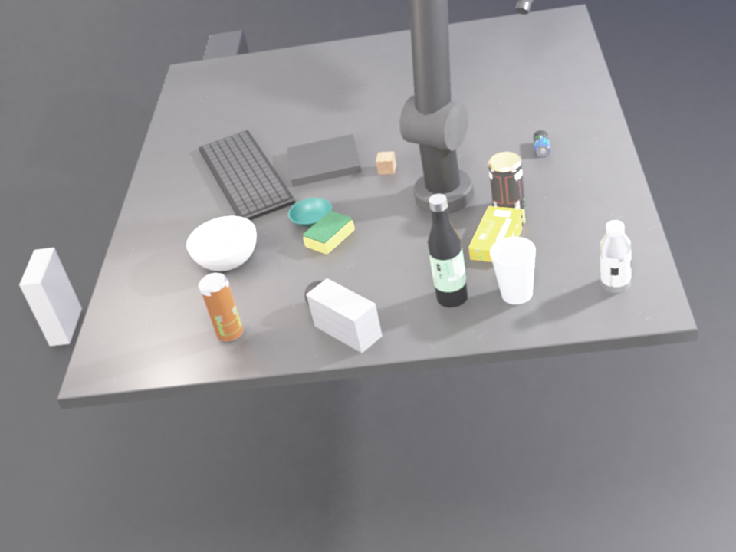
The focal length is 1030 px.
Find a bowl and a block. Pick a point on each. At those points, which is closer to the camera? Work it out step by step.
Bowl: at (309, 211), depth ≈ 224.5 cm
Block: at (344, 315), depth ≈ 184.4 cm
Depths: 184.4 < 224.5
Closer to the camera: block
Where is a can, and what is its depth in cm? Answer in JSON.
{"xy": [221, 307], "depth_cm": 190.4}
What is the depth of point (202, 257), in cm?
215.6
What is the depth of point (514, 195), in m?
2.081
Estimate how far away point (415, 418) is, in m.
2.900
